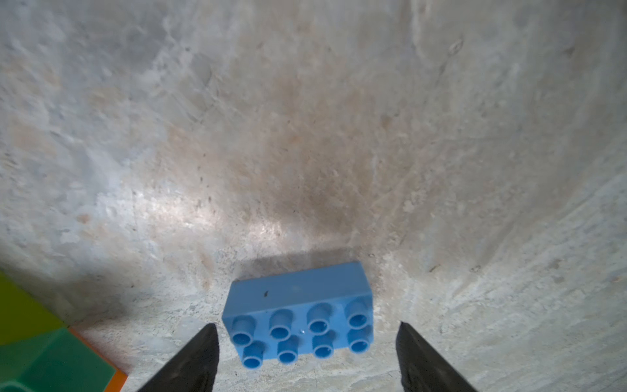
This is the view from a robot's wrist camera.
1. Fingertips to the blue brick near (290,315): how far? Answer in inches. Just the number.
0.4
